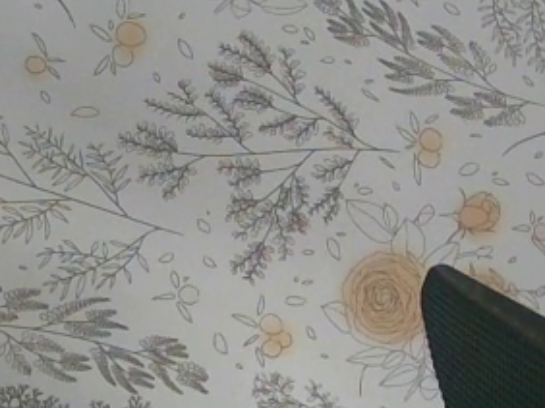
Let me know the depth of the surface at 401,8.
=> 13.5 inches
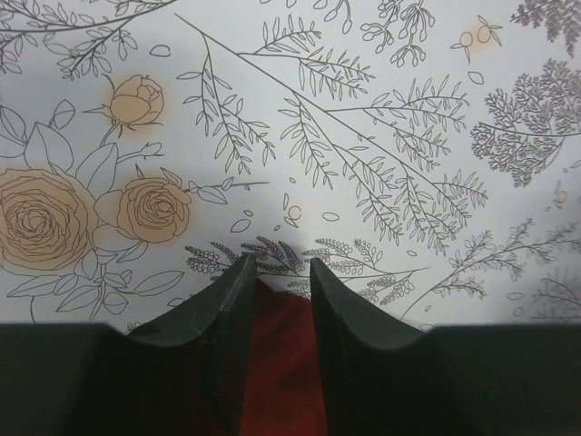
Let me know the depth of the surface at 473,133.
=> 6.4 inches
